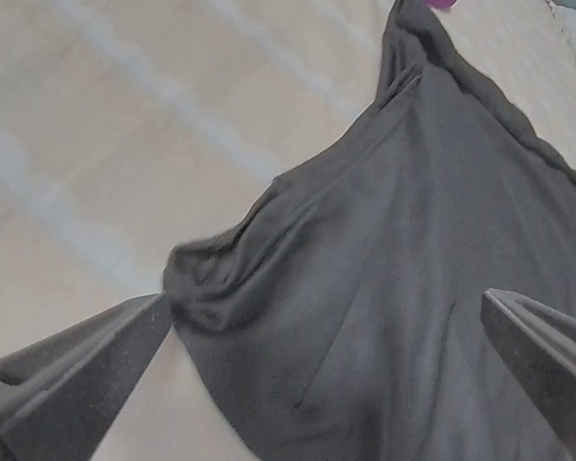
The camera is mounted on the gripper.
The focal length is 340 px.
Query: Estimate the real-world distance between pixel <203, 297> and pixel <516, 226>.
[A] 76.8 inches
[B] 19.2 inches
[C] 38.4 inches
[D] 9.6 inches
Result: D
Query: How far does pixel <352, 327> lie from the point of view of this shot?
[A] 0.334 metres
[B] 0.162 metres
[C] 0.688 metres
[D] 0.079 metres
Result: B
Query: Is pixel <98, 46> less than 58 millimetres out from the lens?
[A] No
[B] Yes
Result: A
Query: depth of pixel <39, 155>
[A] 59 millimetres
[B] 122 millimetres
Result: B
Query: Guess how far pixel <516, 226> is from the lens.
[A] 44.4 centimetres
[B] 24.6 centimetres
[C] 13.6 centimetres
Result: B
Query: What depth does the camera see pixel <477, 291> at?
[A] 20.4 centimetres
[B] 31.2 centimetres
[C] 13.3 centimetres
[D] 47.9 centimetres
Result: A
